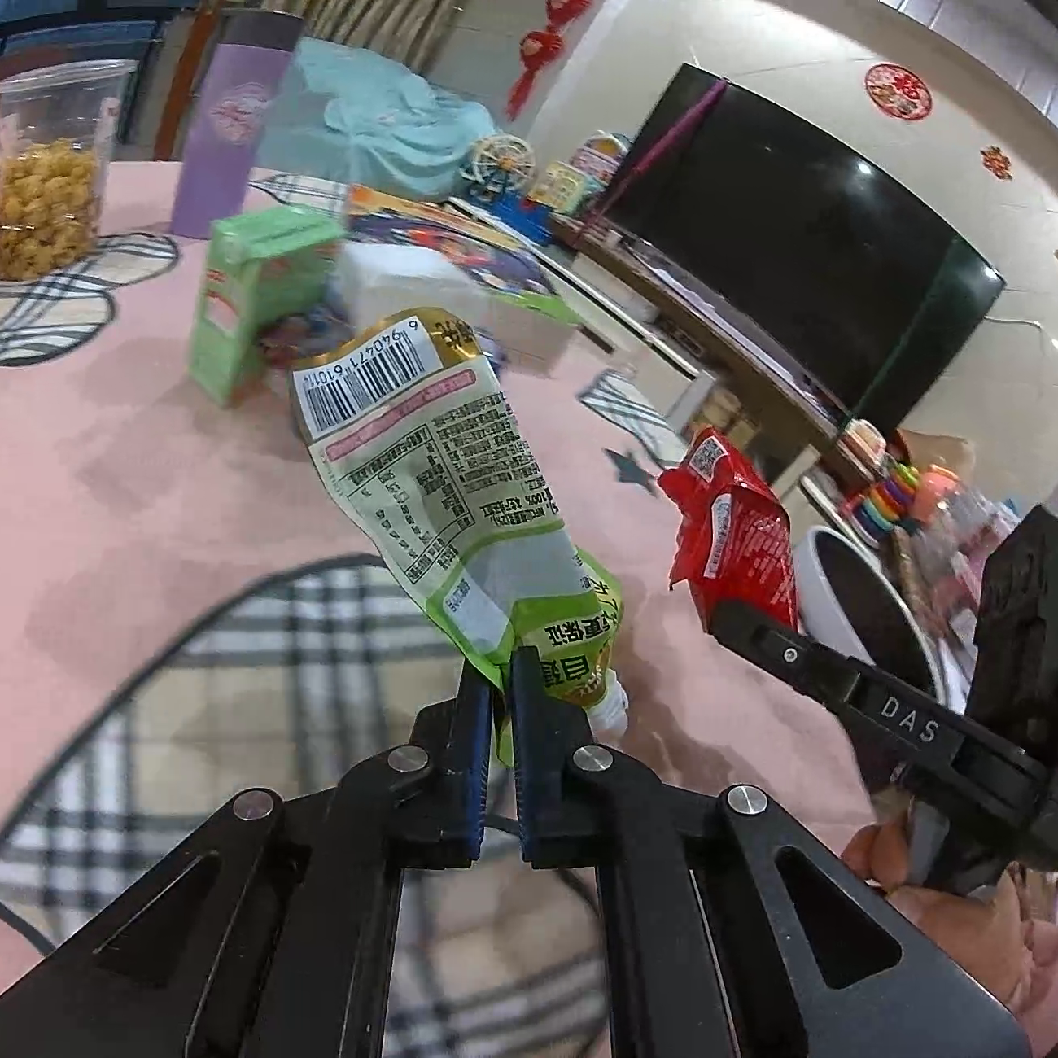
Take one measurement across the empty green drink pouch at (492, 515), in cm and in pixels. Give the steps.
Actual span ≈ 3.7 cm
Opposite edges: (392, 572), (547, 485)
Apparent span = √((547 − 392)² + (572 − 485)²) = 178 px
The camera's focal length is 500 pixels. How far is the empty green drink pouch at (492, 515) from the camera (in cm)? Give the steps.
Distance = focal length × actual span ÷ apparent span = 500 × 3.7 ÷ 178 = 10.4 cm
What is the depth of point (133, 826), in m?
0.089
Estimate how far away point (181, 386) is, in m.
0.191
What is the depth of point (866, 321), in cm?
101.2
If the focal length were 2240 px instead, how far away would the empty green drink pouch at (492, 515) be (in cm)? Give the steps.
Distance = focal length × actual span ÷ apparent span = 2240 × 3.7 ÷ 178 = 46.6 cm
